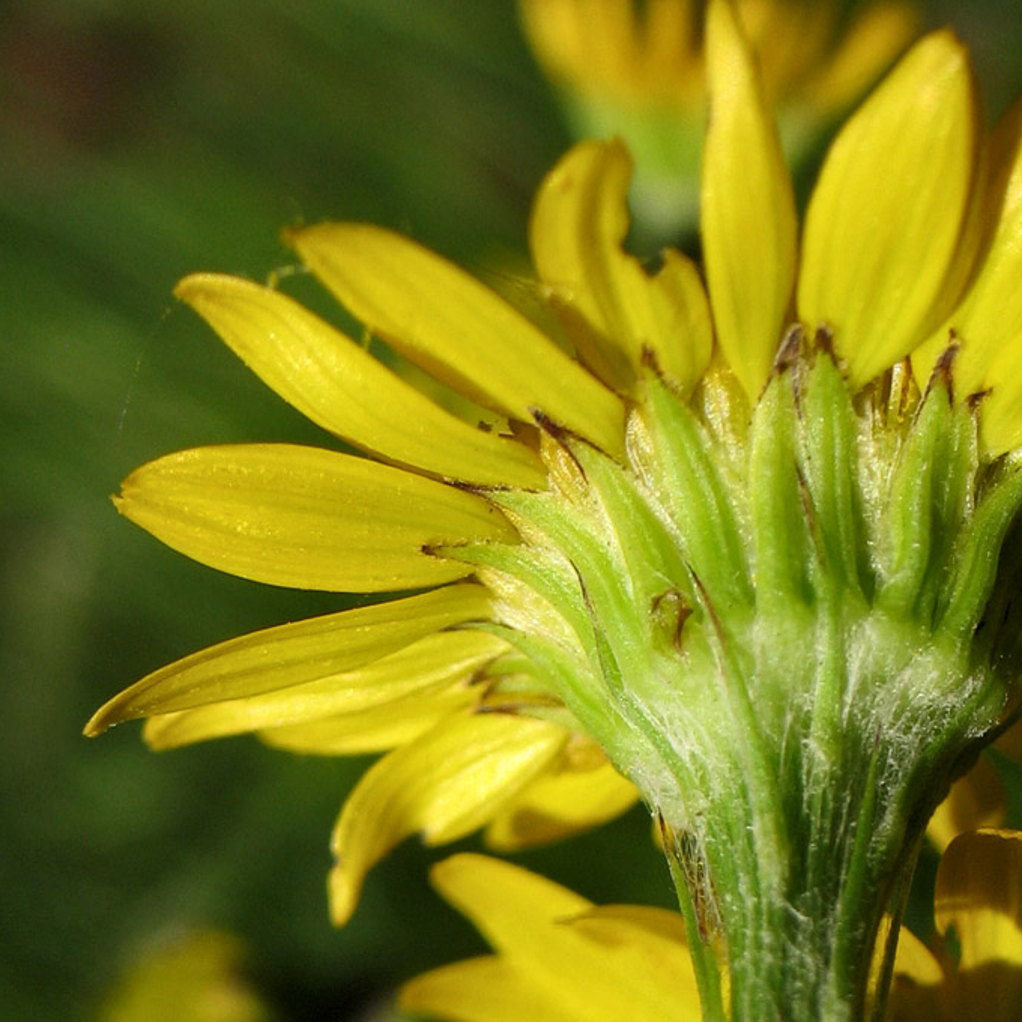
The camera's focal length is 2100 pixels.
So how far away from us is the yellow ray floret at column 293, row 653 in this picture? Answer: 5.1 centimetres.
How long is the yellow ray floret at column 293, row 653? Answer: 1.0 centimetres.
